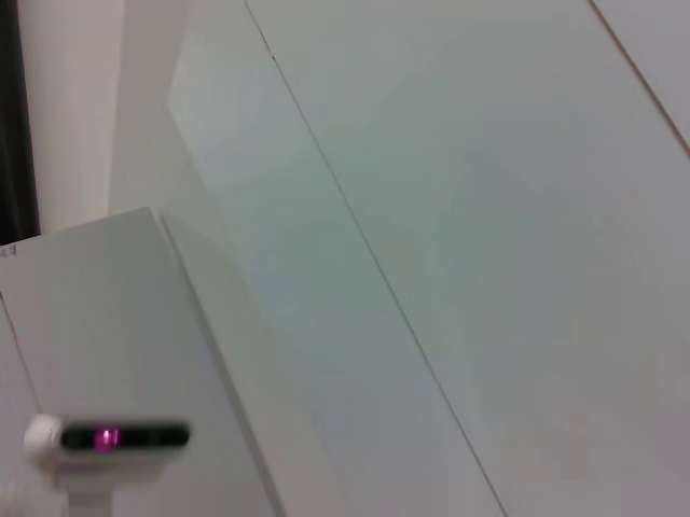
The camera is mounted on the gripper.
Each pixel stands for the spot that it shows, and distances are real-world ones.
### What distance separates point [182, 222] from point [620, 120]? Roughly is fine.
116 centimetres or so.

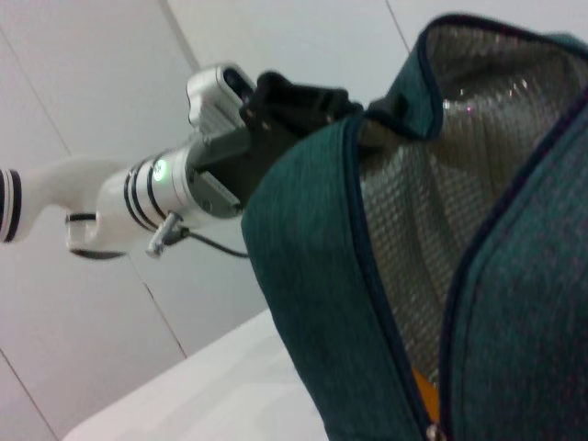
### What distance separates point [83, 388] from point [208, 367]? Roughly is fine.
92 centimetres or so.

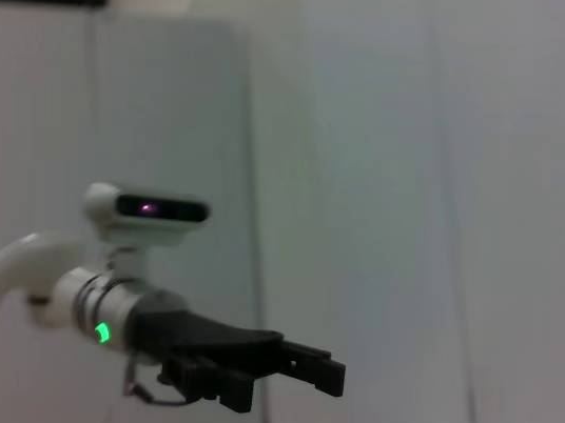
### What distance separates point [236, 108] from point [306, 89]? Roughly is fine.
52 centimetres or so.

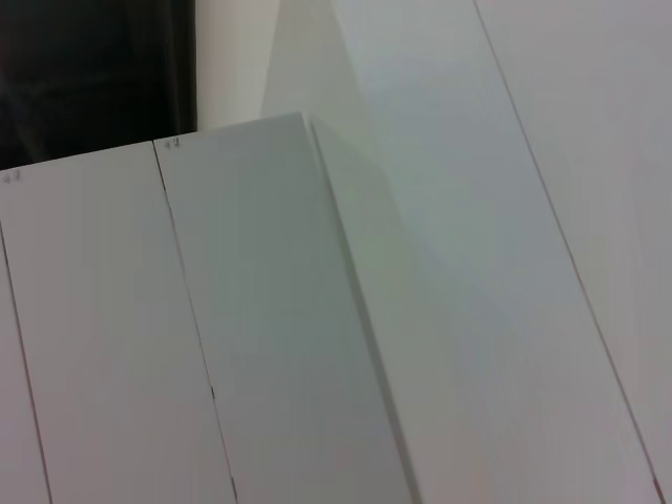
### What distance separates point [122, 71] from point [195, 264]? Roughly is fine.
284 centimetres or so.

